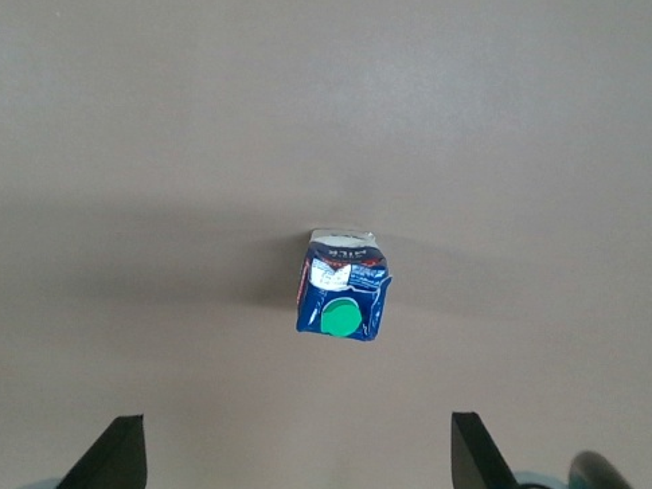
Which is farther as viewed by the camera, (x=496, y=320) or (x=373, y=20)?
(x=496, y=320)

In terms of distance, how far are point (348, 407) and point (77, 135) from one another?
46.2cm

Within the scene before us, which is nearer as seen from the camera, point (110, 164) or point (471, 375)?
point (110, 164)

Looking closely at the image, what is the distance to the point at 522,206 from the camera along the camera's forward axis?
60.8 cm

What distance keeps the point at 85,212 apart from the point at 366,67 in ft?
1.204

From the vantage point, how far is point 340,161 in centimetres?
59.9

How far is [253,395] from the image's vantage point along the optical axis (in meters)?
0.658

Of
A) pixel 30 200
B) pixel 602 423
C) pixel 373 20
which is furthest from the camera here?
pixel 602 423

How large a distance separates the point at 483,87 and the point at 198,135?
0.328 metres

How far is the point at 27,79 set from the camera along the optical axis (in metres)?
0.582

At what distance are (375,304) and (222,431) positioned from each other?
0.349 meters

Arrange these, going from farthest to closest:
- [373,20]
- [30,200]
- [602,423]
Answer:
[602,423], [30,200], [373,20]

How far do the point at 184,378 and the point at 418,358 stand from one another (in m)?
0.292

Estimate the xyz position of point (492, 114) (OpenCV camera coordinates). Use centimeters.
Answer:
(19.0, -14.8, 58.8)

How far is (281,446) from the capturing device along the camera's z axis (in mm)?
672

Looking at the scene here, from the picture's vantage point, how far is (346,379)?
653 millimetres

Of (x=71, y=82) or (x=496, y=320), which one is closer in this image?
(x=71, y=82)

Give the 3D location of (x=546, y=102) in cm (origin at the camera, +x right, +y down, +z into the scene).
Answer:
(25.2, -16.2, 58.5)

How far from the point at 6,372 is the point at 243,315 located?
30.9cm

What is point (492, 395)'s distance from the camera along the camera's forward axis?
2.154ft

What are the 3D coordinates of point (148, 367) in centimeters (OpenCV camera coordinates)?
(-22.0, 15.3, 65.0)

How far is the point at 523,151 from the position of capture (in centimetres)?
59.6

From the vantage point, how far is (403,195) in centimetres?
60.7
